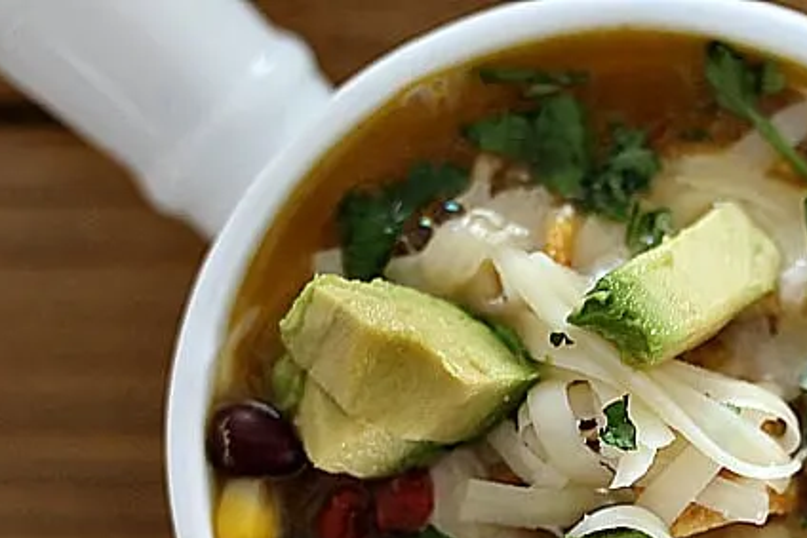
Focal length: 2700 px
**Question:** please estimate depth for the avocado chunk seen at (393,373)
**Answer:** about 31.4 cm

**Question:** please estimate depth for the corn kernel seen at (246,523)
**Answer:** about 33.2 cm

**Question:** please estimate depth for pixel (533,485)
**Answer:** about 32.9 cm

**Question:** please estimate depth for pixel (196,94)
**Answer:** about 33.5 cm

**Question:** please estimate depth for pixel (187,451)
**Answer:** about 32.9 cm

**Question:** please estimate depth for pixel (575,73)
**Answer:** about 34.1 cm

